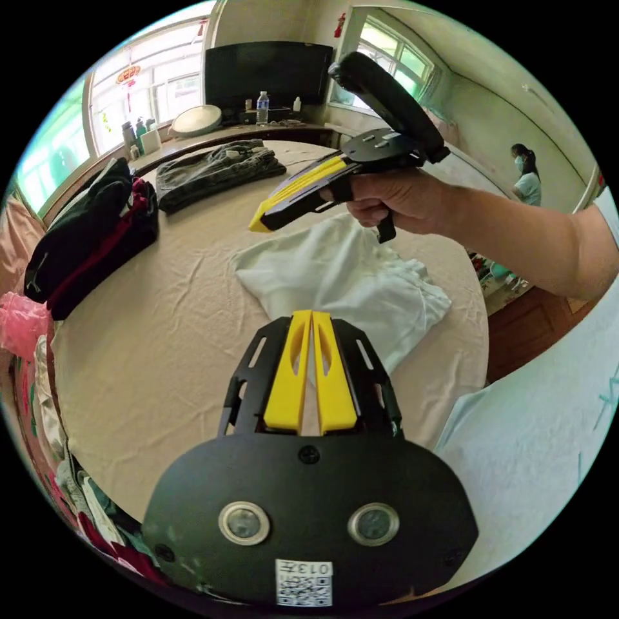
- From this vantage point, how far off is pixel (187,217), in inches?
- 13.2 inches
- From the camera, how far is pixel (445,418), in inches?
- 8.7 inches
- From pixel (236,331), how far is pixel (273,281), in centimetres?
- 9.5 centimetres
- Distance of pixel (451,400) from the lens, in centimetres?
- 23.6 centimetres
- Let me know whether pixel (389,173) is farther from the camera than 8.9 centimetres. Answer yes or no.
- Yes
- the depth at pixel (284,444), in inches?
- 1.9 inches
